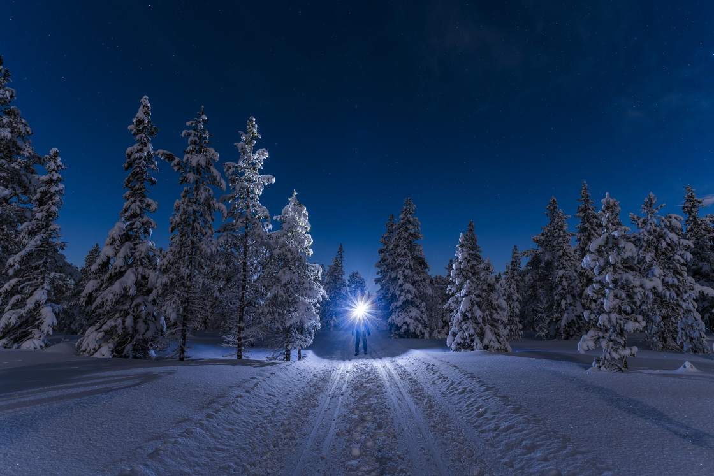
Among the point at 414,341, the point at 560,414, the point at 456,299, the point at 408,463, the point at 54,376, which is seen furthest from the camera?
the point at 414,341

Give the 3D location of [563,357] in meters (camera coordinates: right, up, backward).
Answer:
(11.73, -6.76, -16.52)

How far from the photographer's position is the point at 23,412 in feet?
19.5

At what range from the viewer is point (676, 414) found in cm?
607

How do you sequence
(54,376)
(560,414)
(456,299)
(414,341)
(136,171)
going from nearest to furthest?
1. (560,414)
2. (54,376)
3. (136,171)
4. (456,299)
5. (414,341)

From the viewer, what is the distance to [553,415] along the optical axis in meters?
6.64

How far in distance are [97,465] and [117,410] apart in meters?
2.53

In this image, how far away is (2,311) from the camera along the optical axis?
63.4ft

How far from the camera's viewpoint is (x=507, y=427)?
6.49 meters

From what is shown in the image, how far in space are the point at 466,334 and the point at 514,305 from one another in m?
20.9

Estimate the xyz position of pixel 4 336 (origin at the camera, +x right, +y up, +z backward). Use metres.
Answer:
(-20.65, -5.78, -17.05)

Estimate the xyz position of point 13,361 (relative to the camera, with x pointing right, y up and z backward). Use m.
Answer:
(-14.55, -5.24, -12.34)

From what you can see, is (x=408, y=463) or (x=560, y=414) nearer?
(x=408, y=463)

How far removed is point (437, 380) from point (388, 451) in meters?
6.15

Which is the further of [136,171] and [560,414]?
[136,171]

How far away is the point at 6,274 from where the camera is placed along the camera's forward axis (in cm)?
1731

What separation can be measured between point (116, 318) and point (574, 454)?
20.1 metres

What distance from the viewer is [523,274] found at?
40125 mm

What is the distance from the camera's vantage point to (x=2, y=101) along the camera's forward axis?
1758 cm

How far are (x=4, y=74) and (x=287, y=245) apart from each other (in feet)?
65.6

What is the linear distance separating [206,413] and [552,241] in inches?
1380

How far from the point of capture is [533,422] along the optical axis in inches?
251

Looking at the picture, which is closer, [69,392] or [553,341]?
[69,392]
